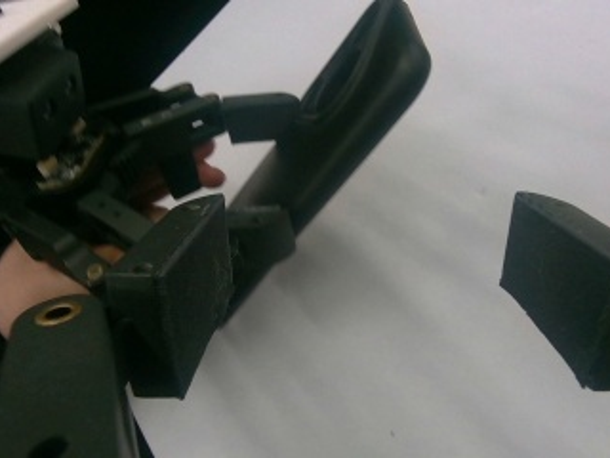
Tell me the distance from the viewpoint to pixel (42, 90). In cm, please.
16.3
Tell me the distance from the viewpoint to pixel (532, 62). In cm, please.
25.5
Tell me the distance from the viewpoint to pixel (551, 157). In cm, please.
22.0
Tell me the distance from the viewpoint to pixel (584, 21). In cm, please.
24.9
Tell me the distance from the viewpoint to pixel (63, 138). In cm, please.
18.5
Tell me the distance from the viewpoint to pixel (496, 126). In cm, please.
24.6
